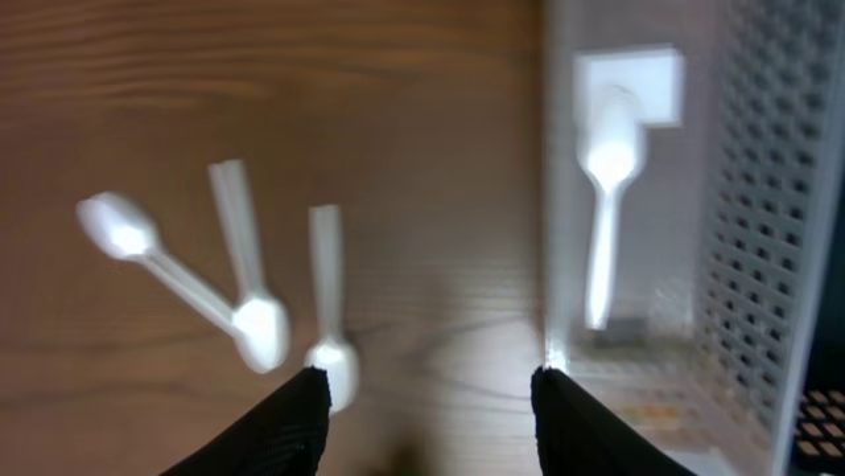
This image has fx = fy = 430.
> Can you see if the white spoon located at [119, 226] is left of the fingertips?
Yes
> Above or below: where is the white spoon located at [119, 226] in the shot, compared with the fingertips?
The white spoon located at [119, 226] appears above the fingertips in the shot.
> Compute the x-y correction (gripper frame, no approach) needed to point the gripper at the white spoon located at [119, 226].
It's 25.0 centimetres left and 7.2 centimetres down in the gripper's frame.
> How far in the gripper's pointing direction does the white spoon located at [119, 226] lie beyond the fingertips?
It's 24.4 centimetres.
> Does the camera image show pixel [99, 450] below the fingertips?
Yes.
